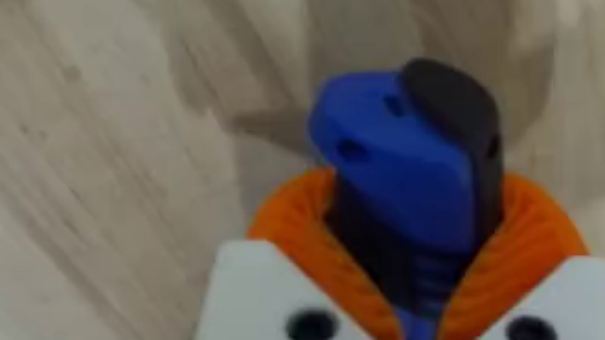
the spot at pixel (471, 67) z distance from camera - 18.6 cm
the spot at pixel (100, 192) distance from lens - 21.3 cm
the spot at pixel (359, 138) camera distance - 15.3 cm
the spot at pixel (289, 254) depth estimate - 15.5 cm
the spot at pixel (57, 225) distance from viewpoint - 22.0 cm
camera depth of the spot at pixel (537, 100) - 19.2 cm
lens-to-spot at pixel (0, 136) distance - 20.2 cm
